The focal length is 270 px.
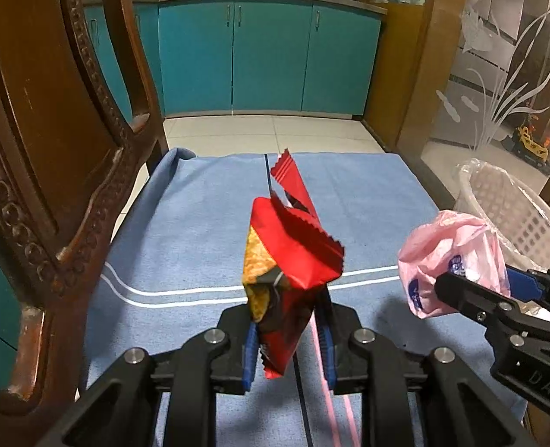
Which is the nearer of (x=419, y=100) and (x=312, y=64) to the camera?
(x=419, y=100)

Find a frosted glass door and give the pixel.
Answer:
(505, 73)

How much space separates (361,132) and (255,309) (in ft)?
5.225

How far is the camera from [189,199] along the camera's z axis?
0.325m

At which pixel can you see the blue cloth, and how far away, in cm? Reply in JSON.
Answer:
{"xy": [195, 245], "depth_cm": 27.3}

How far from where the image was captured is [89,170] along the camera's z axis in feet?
0.570

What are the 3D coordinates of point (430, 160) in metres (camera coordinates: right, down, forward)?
(0.676, -0.276, 0.985)

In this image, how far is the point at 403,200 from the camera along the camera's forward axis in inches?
13.47

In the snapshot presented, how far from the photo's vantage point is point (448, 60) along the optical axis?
2.413ft

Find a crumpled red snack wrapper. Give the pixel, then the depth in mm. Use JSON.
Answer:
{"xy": [294, 254], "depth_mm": 82}

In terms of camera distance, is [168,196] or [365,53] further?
[365,53]

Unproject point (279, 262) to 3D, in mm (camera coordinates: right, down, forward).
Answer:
(1, 12, 79)

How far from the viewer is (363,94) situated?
145.1 cm

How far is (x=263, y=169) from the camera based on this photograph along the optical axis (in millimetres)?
376

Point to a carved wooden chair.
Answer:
[39, 150]

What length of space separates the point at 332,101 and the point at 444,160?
0.839 metres

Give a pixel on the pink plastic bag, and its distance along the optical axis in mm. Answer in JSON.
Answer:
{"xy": [454, 258], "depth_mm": 126}

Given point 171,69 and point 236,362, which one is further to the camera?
point 171,69

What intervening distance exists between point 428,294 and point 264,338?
0.107 meters

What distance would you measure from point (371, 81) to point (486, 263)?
1644mm

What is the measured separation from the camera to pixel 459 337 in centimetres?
19.6

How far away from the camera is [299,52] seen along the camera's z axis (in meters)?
1.240
